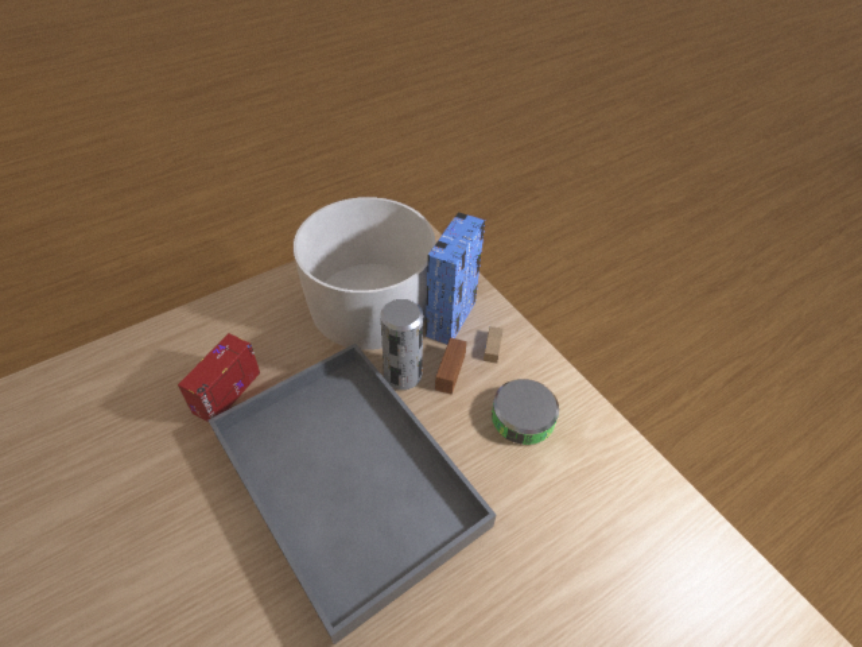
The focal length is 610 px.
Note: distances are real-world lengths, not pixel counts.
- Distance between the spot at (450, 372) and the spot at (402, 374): 6.6 centimetres
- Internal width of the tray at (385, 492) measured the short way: 20.3 centimetres
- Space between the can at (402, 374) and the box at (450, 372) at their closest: 2.3 centimetres
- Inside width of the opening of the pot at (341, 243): 18.7 centimetres
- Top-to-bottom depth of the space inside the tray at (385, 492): 2.8 centimetres
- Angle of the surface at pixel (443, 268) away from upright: 1°
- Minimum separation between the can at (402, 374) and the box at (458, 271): 5.1 centimetres
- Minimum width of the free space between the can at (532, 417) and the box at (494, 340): 5.2 centimetres
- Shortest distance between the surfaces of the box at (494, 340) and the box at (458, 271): 4.2 centimetres
